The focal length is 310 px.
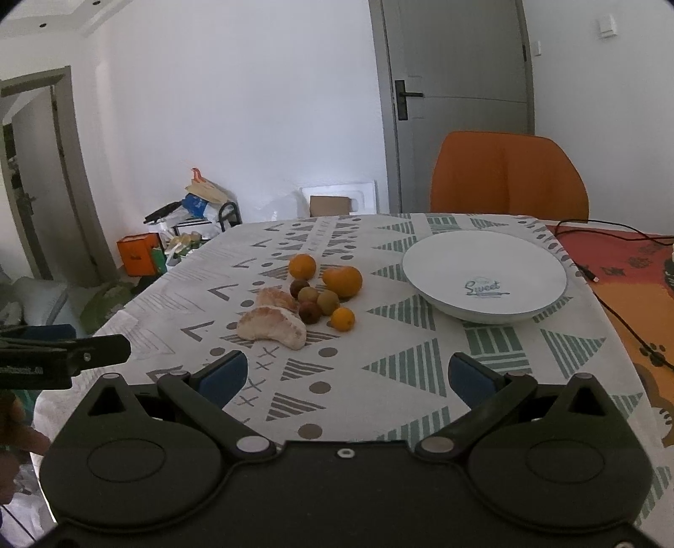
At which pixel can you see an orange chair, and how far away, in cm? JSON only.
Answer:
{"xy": [506, 177], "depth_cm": 76.7}

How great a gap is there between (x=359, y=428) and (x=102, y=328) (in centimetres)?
40.7

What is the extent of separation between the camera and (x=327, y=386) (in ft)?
0.858

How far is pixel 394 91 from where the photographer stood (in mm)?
1458

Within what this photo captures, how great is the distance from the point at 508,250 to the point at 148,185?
2.449 metres

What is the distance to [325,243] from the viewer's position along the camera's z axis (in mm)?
523

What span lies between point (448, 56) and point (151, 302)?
5.660ft

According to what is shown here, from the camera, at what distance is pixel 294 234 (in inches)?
23.11

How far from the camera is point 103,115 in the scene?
172.7cm

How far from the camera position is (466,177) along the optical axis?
0.752m

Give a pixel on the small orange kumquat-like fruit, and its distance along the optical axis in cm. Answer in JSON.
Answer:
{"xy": [342, 318], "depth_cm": 32.0}

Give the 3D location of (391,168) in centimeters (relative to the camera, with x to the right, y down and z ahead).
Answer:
(25.3, -61.5, 167.4)

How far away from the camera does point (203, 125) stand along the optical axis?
1.716 metres

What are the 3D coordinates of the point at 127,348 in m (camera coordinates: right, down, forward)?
(-0.142, 0.046, 0.165)

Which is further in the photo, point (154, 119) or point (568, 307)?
point (154, 119)

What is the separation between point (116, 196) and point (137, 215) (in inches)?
12.54

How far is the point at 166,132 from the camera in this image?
176.2 centimetres

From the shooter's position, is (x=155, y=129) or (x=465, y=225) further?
(x=155, y=129)
